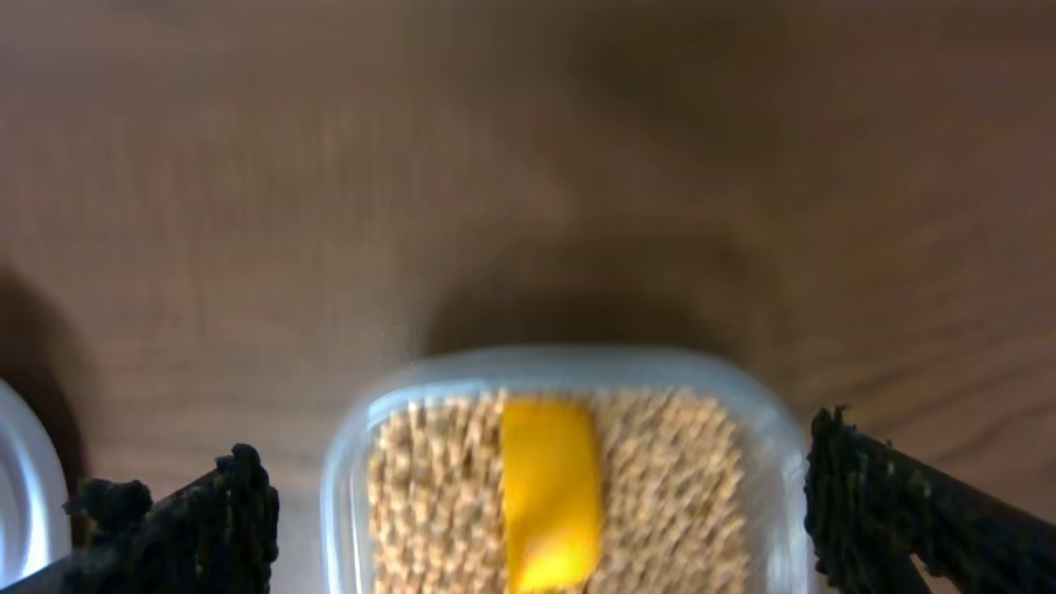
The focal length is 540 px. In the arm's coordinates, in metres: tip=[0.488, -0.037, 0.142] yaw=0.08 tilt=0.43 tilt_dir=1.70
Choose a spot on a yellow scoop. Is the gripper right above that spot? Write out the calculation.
Yellow scoop: at (548, 485)
Spot straight below the gripper: (529, 397)
Gap right in the picture ≈ 0.006 m
Gap up in the picture ≈ -0.025 m
Picture right, in the arm's axes = (cos(yaw), sin(yaw)) = (cos(0.08), sin(0.08)) = (0.997, 0.080)
Picture up, in the arm's axes = (-sin(yaw), cos(yaw)) = (-0.080, 0.997)
Move = gap right × picture right + gap up × picture up = 0.006 × (0.997, 0.080) + (-0.025) × (-0.080, 0.997) = (0.008, -0.024) m
Target = tip + move = (0.488, -0.037) + (0.008, -0.024) = (0.496, -0.061) m
Length of the move = √(0.008² + (-0.024)²) = 0.025 m
Lined up (within 0.02 m)? 0.025 ≥ 0.02, so no
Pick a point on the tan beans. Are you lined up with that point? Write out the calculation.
Tan beans: at (431, 497)
Spot straight below the gripper: (529, 397)
Gap right in the picture ≈ -0.034 m
Gap up in the picture ≈ -0.036 m
Picture right, in the arm's axes = (cos(yaw), sin(yaw)) = (cos(0.08), sin(0.08)) = (0.997, 0.080)
Picture up, in the arm's axes = (-sin(yaw), cos(yaw)) = (-0.080, 0.997)
Move = gap right × picture right + gap up × picture up = -0.034 × (0.997, 0.080) + (-0.036) × (-0.080, 0.997) = (-0.031, -0.039) m
Target = tip + move = (0.488, -0.037) + (-0.031, -0.039) = (0.457, -0.076) m
Length of the move = √((-0.031)² + (-0.039)²) = 0.050 m
Lined up (within 0.02 m)? 0.050 ≥ 0.02, so no
